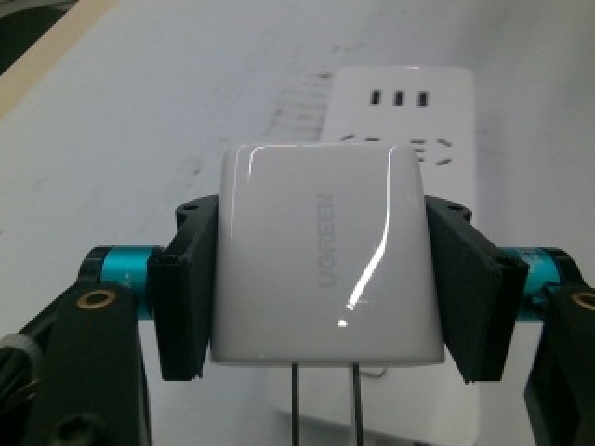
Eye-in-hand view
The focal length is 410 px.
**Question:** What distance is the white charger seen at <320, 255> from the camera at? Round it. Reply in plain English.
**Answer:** Roughly 9cm from the viewpoint.

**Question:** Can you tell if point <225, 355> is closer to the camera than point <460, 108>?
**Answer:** yes

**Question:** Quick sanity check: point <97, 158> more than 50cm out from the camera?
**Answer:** no

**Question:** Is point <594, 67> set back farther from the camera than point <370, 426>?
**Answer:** yes

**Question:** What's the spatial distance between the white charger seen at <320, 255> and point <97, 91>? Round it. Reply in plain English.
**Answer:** It comes to 34cm.

